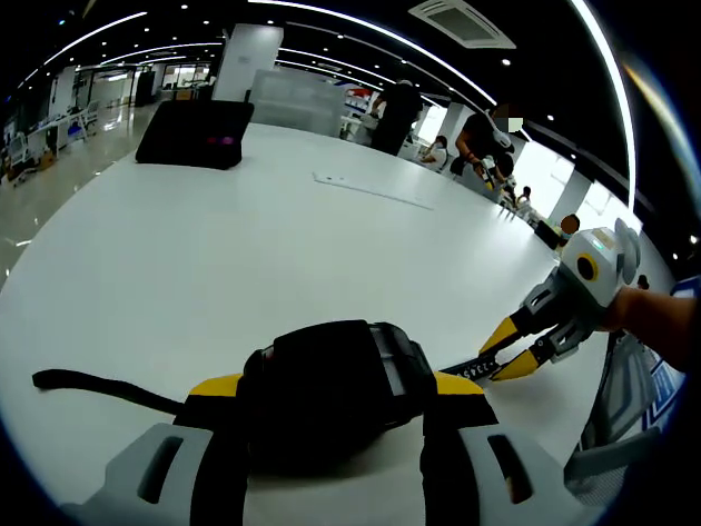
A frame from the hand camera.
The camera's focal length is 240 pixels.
Comparing how far the point at 446,97 and the point at 412,304 are from the camera, the farther is the point at 446,97.
Going straight from the point at 477,257 to the point at 141,305 covers 0.520 m.
The range from the camera to the point at 477,257 is 0.428 m.
Of the two, the point at 371,181 and the point at 141,305, the one nearest the camera is the point at 141,305.
